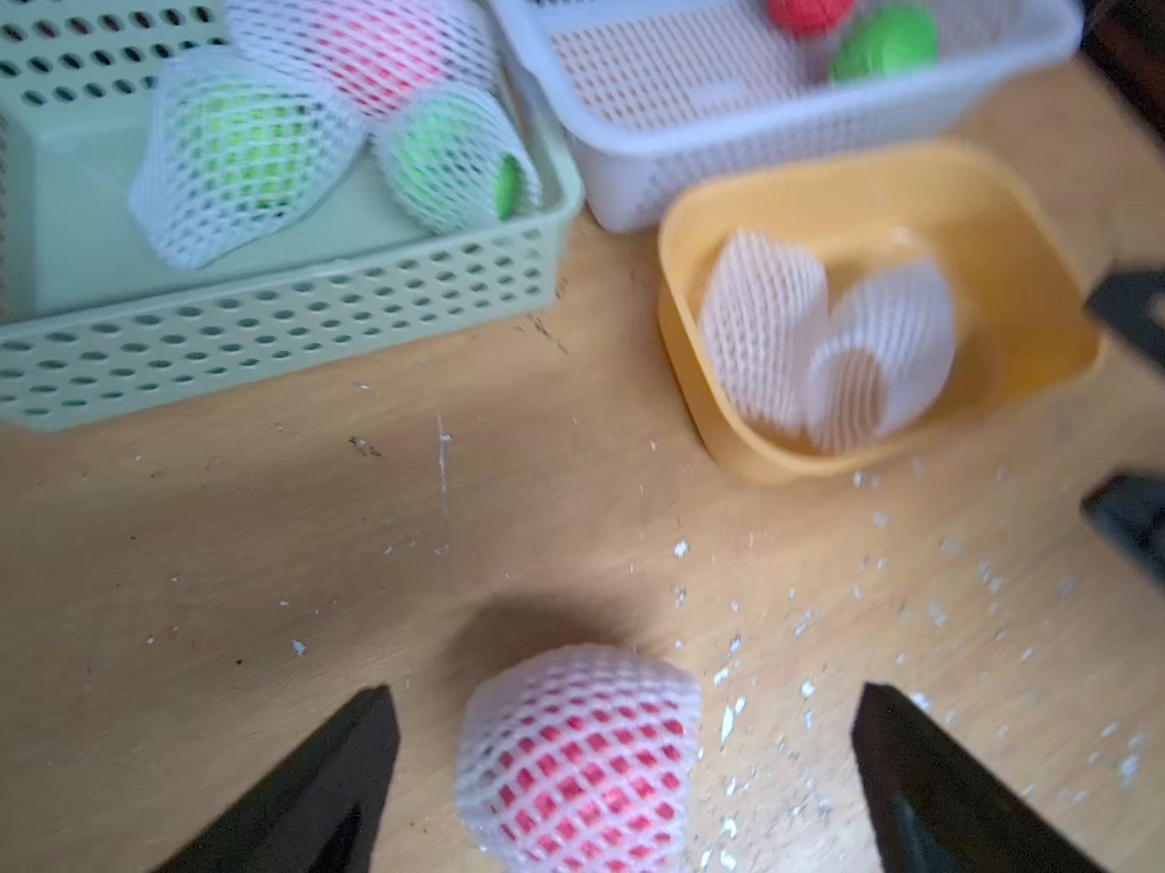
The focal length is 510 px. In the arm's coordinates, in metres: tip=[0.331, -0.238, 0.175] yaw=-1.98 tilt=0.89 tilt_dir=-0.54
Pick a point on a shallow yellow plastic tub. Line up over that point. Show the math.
Shallow yellow plastic tub: pixel (876, 209)
Where the gripper would land: (575, 689)
Error right in the image ≈ 0.194 m
Error up in the image ≈ 0.265 m
Image right, in the arm's axes = (cos(yaw), sin(yaw)) = (cos(-1.98), sin(-1.98)) = (-0.398, -0.917)
Image up, in the arm's axes = (-sin(yaw), cos(yaw)) = (0.917, -0.398)
Move = error right × image right + error up × image up = 0.194 × (-0.398, -0.917) + 0.265 × (0.917, -0.398) = (0.166, -0.283) m
Target = tip + move = (0.331, -0.238) + (0.166, -0.283) = (0.497, -0.521) m
Length of the move = √(0.166² + (-0.283)²) = 0.328 m
Already lined up (within 0.02 m)? 0.328 ≥ 0.02, so no
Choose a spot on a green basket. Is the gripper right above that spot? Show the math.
Green basket: pixel (47, 328)
Where the gripper would land: (575, 689)
Error right in the image ≈ -0.205 m
Error up in the image ≈ 0.117 m
Image right, in the arm's axes = (cos(yaw), sin(yaw)) = (cos(-1.98), sin(-1.98)) = (-0.398, -0.917)
Image up, in the arm's axes = (-sin(yaw), cos(yaw)) = (0.917, -0.398)
Move = error right × image right + error up × image up = -0.205 × (-0.398, -0.917) + 0.117 × (0.917, -0.398) = (0.189, 0.141) m
Target = tip + move = (0.331, -0.238) + (0.189, 0.141) = (0.520, -0.097) m
Length of the move = √(0.189² + 0.141²) = 0.236 m
Lined up (within 0.02 m)? 0.236 ≥ 0.02, so no
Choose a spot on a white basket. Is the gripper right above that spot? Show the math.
White basket: pixel (685, 93)
Where the gripper would land: (575, 689)
Error right in the image ≈ 0.076 m
Error up in the image ≈ 0.376 m
Image right, in the arm's axes = (cos(yaw), sin(yaw)) = (cos(-1.98), sin(-1.98)) = (-0.398, -0.917)
Image up, in the arm's axes = (-sin(yaw), cos(yaw)) = (0.917, -0.398)
Move = error right × image right + error up × image up = 0.076 × (-0.398, -0.917) + 0.376 × (0.917, -0.398) = (0.315, -0.219) m
Target = tip + move = (0.331, -0.238) + (0.315, -0.219) = (0.646, -0.457) m
Length of the move = √(0.315² + (-0.219)²) = 0.384 m
Lined up (within 0.02 m)? 0.384 ≥ 0.02, so no
